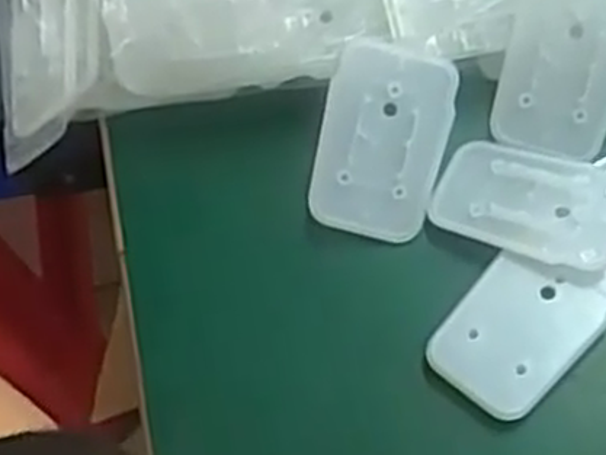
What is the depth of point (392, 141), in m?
0.38
